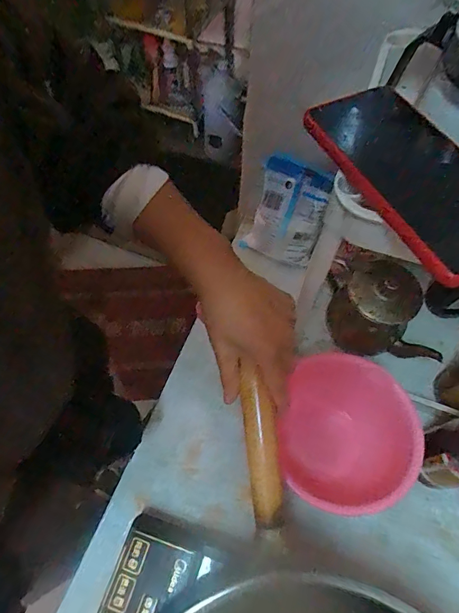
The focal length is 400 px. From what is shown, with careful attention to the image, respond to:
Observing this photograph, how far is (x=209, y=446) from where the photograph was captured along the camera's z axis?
1.580ft

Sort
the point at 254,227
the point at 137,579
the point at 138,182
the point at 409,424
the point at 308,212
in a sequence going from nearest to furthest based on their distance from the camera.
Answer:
1. the point at 138,182
2. the point at 137,579
3. the point at 409,424
4. the point at 308,212
5. the point at 254,227

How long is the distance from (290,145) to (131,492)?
490mm

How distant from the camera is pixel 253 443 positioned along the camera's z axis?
33.2cm

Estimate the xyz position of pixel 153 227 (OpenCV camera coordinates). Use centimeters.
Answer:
(-6.4, -6.6, 33.4)

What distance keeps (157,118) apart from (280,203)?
206mm

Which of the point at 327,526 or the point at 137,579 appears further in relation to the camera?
the point at 327,526

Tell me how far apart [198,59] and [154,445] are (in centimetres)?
44.4

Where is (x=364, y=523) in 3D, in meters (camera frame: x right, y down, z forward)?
(0.151, 0.242, 0.444)

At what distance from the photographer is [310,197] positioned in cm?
49.6

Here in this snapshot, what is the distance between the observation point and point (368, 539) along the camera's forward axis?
1.441ft

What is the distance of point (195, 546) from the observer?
38.3cm

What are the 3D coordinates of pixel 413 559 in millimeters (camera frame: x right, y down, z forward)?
(199, 274, 431)

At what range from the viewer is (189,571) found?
1.223 feet

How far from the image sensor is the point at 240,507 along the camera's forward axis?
0.450m

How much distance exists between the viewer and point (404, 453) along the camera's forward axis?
0.408m

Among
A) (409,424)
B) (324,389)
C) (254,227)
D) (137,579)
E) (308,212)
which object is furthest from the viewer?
(254,227)

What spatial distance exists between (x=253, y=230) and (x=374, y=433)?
12.18 inches

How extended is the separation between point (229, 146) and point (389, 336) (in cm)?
31.6

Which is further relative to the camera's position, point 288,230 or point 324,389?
point 288,230

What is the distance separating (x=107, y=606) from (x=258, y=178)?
19.40 inches

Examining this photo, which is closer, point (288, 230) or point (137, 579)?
point (137, 579)

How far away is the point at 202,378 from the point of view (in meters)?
0.502
